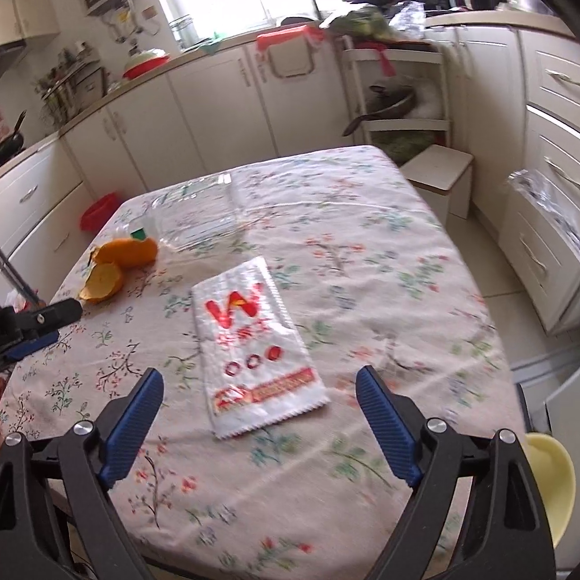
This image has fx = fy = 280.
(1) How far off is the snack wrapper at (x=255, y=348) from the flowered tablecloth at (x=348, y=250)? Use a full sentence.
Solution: Taking depth into account, the flowered tablecloth at (x=348, y=250) and the snack wrapper at (x=255, y=348) are 11.7 centimeters apart.
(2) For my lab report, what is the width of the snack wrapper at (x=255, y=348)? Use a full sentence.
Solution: From the image, the width of the snack wrapper at (x=255, y=348) is estimated at 7.0 centimeters.
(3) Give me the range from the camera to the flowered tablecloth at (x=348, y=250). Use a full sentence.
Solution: Measured from the camera, the flowered tablecloth at (x=348, y=250) is 22.6 centimeters away.
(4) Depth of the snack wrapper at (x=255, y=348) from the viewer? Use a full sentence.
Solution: The distance from the camera to the snack wrapper at (x=255, y=348) is 18.5 centimeters.
